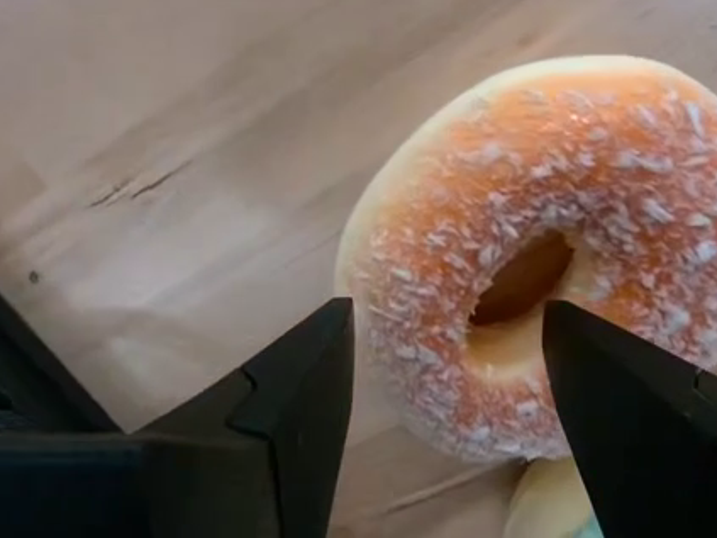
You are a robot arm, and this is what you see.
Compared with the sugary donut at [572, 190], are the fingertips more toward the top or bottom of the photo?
Bottom.
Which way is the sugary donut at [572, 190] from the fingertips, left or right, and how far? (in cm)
2.5cm to the right.
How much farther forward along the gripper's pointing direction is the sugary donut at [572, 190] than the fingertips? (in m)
Roughly 0.010m.
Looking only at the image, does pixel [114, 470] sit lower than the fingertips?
Yes.
